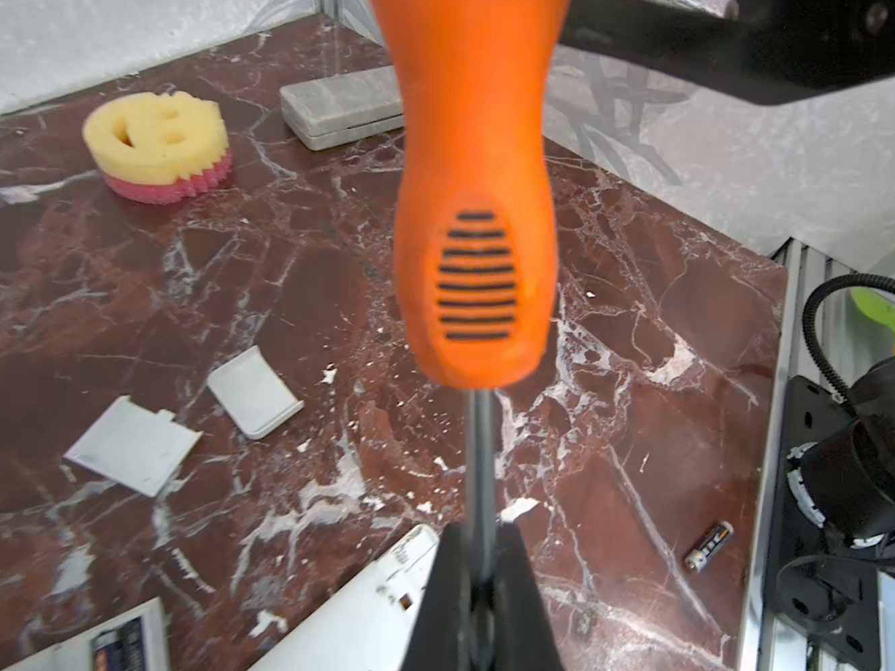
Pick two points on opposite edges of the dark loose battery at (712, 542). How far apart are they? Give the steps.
Physical size ≈ 4.6 cm
Edges: (685, 570), (731, 524)
Size in pixels = √((731 − 685)² + (570 − 524)²) = 65 px
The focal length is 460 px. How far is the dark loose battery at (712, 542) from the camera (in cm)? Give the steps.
Depth = focal length × physical size / size in pixels = 460 × 4.6 / 65 = 32.6 cm
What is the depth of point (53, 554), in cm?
23.8
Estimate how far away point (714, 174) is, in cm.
56.6
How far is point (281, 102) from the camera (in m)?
0.473
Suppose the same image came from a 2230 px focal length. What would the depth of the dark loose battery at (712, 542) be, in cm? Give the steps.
Depth = focal length × physical size / size in pixels = 2230 × 4.6 / 65 = 157.8 cm
